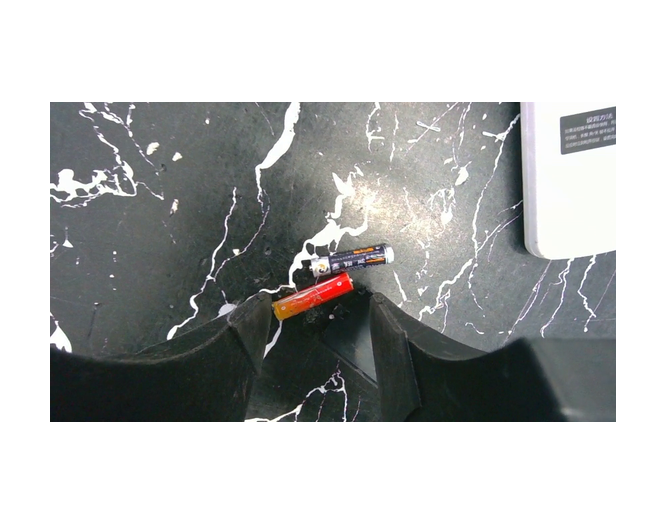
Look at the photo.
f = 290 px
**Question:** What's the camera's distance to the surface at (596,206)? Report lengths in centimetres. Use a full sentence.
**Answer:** The distance from the camera to the surface at (596,206) comes out to 14.0cm.

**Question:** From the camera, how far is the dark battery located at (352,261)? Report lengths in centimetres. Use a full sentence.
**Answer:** The distance from the camera to the dark battery located at (352,261) comes out to 14.7cm.

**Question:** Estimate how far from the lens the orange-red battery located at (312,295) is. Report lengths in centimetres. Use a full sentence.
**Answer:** The orange-red battery located at (312,295) appears at a camera distance of 14.7cm.

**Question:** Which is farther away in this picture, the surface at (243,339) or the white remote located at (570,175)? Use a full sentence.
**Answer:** Of the surface at (243,339) and the white remote located at (570,175), the camera is farther from the white remote located at (570,175).

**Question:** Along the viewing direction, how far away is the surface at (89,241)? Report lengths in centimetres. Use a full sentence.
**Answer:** From the viewpoint of this photo, the surface at (89,241) is 14.4cm away.

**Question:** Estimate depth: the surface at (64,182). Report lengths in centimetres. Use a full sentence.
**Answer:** The distance between the lens and the surface at (64,182) is 13.8cm.

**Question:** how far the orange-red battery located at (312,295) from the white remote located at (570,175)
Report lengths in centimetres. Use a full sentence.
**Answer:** The estimated distance from the white remote located at (570,175) to the orange-red battery located at (312,295) is 13.7cm.

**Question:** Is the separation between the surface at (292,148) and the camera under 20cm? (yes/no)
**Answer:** yes

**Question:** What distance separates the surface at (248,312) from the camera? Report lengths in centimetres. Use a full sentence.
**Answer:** The distance from the camera to the surface at (248,312) is 11.2cm.

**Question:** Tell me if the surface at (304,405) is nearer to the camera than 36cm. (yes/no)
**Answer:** yes

